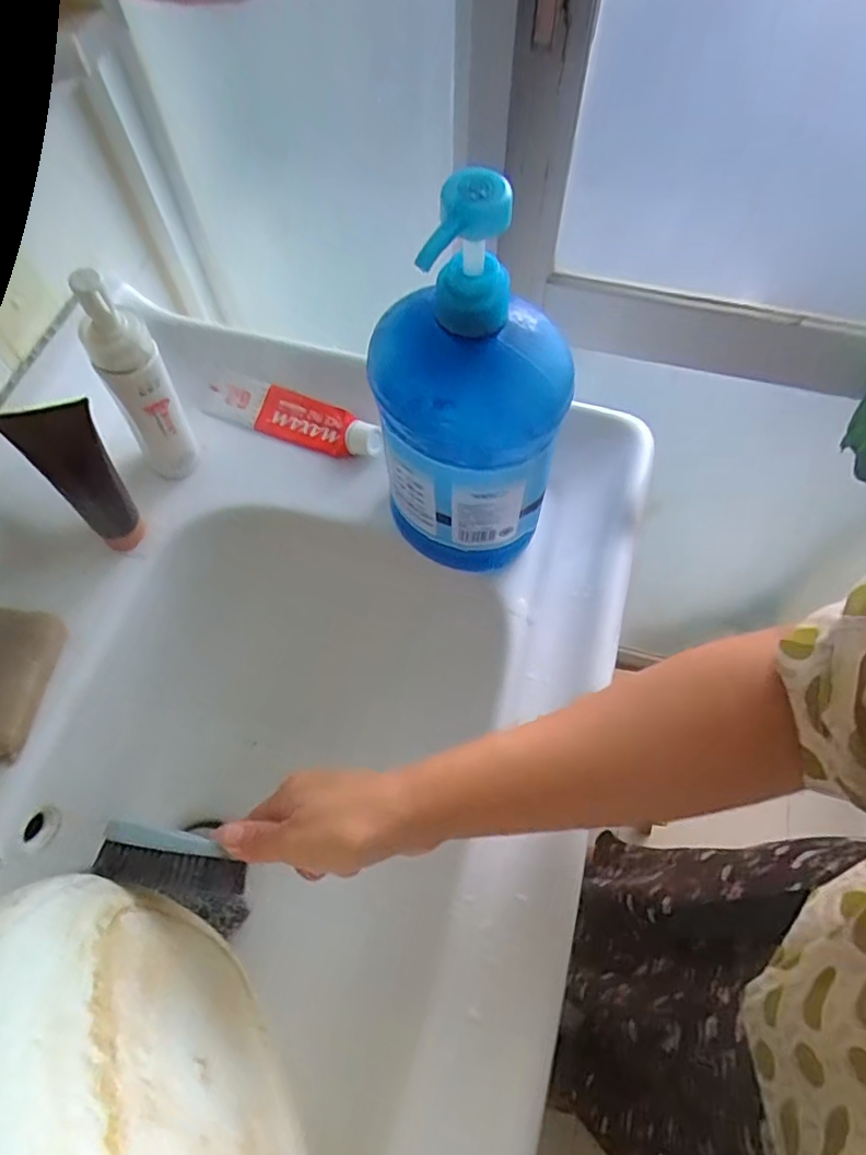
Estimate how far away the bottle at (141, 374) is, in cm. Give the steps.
Opposite edges: (76, 269), (190, 474)
Actual size ≈ 15.9 cm
Size in the image = √((190 − 76)² + (474 − 269)²) = 235 px
Focal length ≈ 630 px
Distance from the camera = focal length × actual size ÷ size in the image = 630 × 15.9 ÷ 235 = 42.6 cm
